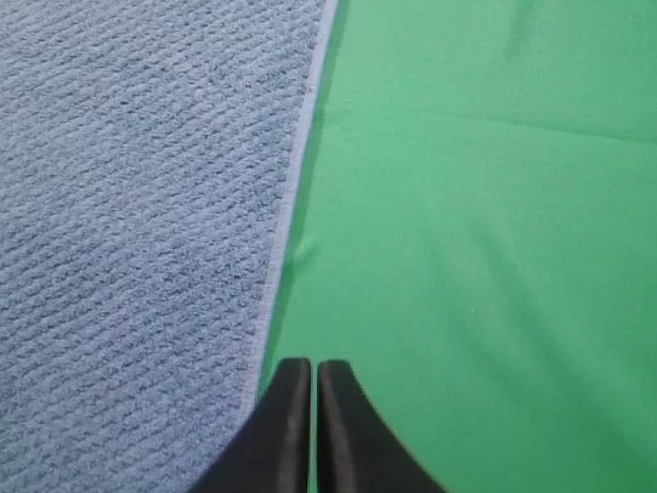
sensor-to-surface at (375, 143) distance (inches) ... 13.1
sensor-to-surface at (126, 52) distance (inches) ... 14.0
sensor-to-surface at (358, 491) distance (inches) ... 2.9
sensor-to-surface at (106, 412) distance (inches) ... 12.1
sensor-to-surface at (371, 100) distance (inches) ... 13.4
